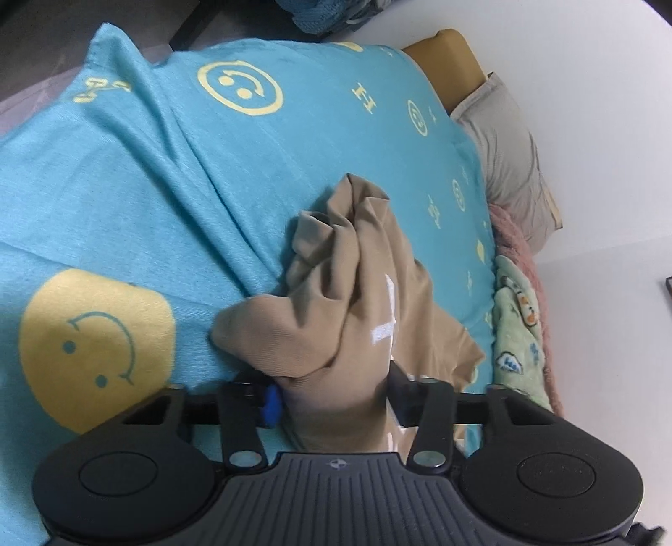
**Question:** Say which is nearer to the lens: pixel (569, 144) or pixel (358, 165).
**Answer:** pixel (358, 165)

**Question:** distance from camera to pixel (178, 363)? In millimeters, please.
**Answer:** 123mm

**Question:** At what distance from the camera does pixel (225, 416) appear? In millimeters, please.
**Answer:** 80mm

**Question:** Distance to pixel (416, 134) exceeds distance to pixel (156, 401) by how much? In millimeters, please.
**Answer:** 401mm

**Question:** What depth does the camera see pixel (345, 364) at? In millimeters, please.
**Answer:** 124mm

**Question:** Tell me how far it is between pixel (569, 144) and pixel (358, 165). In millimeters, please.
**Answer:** 1156mm

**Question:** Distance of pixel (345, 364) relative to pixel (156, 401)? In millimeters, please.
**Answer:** 73mm

